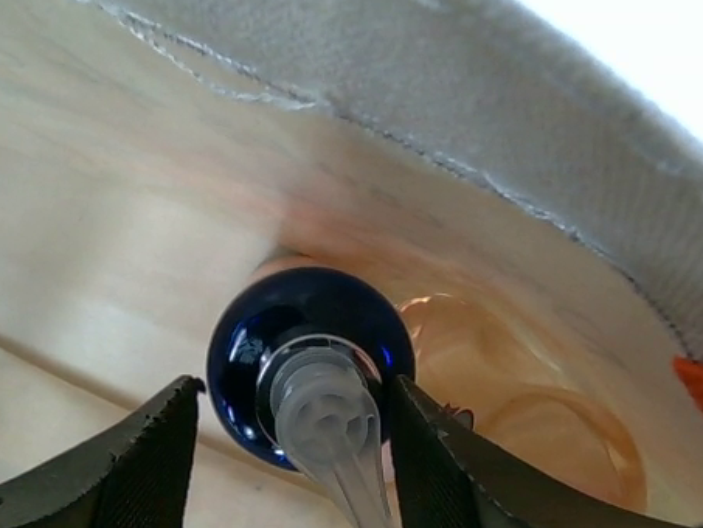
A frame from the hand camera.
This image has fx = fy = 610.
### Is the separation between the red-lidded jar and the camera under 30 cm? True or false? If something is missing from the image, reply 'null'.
null

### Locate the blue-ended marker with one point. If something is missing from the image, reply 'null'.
null

### Estimate how far from the lens pixel (505,527) is. (in centimetres) Just the number.
6.6

### If I'm looking through this camera, how far away is pixel (183,395) (centimetres)? Just the number.
12.4

